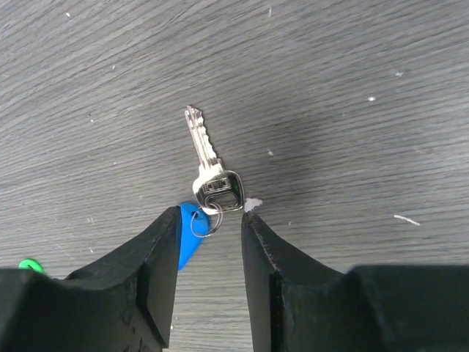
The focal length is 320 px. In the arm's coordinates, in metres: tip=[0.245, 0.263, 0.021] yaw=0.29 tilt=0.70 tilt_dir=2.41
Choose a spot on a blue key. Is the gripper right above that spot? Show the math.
Blue key: at (191, 241)
Going straight down, the gripper lands at: (218, 211)
Offset right in the picture: about -0.015 m
Offset up in the picture: about -0.019 m
Picture right, in the arm's axes = (cos(yaw), sin(yaw)) = (cos(0.29), sin(0.29)) = (0.958, 0.286)
Picture up, in the arm's axes = (-sin(yaw), cos(yaw)) = (-0.286, 0.958)
Move = offset right * picture right + offset up * picture up = -0.015 * (0.958, 0.286) + (-0.019) * (-0.286, 0.958) = (-0.009, -0.022) m
Target = tip + move = (0.245, 0.263) + (-0.009, -0.022) = (0.236, 0.241) m
Length of the move = sqrt((-0.009)^2 + (-0.022)^2) = 0.024 m
Lined up (within 0.02 m)? 0.024 >= 0.02, so no
